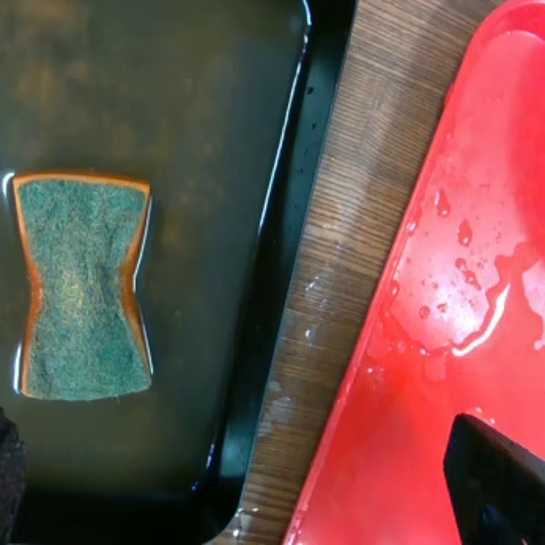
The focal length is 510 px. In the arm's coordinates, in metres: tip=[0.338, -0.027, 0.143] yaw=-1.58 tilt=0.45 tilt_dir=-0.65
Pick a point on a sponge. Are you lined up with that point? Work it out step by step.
Sponge: pixel (84, 285)
Where the gripper would land: (143, 304)
Gap right in the image ≈ -0.026 m
Gap up in the image ≈ 0.014 m
Image right, in the arm's axes = (cos(yaw), sin(yaw)) = (cos(-1.58), sin(-1.58)) = (-0.009, -1.000)
Image up, in the arm's axes = (-sin(yaw), cos(yaw)) = (1.000, -0.009)
Move = gap right × image right + gap up × image up = -0.026 × (-0.009, -1.000) + 0.014 × (1.000, -0.009) = (0.014, 0.026) m
Goal = tip + move = (0.338, -0.027) + (0.014, 0.026) = (0.352, -0.001) m
Length of the move = √(0.014² + 0.026²) = 0.030 m
Lined up (within 0.02 m)? 0.030 ≥ 0.02, so no
